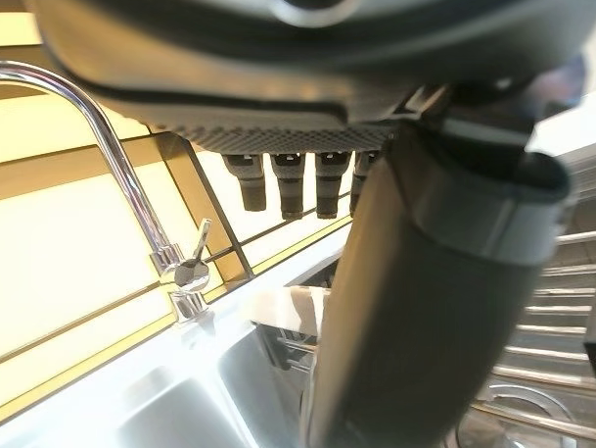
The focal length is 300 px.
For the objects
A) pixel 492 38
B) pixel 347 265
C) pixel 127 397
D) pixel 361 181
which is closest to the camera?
pixel 492 38

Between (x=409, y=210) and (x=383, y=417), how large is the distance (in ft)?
0.156

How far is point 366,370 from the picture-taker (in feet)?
0.202

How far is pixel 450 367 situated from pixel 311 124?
0.175 feet

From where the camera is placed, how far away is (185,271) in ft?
1.182

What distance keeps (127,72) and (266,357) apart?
16.04 inches

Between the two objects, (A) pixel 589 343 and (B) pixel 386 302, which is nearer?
(B) pixel 386 302

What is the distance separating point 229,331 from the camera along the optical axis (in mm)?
387

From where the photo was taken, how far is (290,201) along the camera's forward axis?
0.171 m

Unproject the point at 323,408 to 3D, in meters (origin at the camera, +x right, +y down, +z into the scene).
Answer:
(0.007, 0.049, 0.078)

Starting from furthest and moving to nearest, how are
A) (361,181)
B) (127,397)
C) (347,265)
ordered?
(127,397) → (361,181) → (347,265)

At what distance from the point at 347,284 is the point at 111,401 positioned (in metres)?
0.374

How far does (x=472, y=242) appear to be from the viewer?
0.145 feet

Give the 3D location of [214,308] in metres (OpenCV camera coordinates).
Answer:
(-0.106, 0.109, 0.389)

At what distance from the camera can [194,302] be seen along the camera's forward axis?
0.378m

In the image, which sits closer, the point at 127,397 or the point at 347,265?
the point at 347,265

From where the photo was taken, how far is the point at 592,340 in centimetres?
11.7

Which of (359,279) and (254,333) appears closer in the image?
(359,279)

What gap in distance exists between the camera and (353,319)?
5.9 centimetres

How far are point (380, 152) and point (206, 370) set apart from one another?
0.387 m

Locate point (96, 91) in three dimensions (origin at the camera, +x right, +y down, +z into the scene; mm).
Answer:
(-33, -21, 52)

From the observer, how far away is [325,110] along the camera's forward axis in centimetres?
5.6
